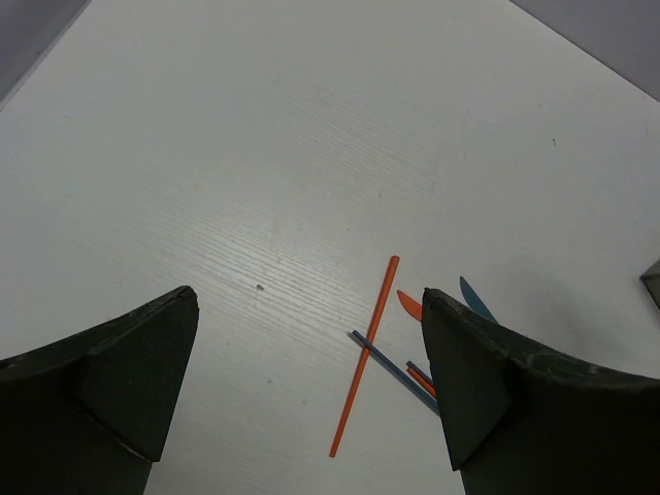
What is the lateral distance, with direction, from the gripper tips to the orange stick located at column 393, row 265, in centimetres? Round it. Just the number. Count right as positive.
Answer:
7
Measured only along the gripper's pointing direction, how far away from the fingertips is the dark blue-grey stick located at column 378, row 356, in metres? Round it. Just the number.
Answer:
0.08
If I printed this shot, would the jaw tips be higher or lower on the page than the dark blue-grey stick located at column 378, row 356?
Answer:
higher
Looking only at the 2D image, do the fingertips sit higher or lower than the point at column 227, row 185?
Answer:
lower
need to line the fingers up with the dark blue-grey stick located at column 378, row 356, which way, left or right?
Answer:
right
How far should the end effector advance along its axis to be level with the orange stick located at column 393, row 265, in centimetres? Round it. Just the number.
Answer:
16
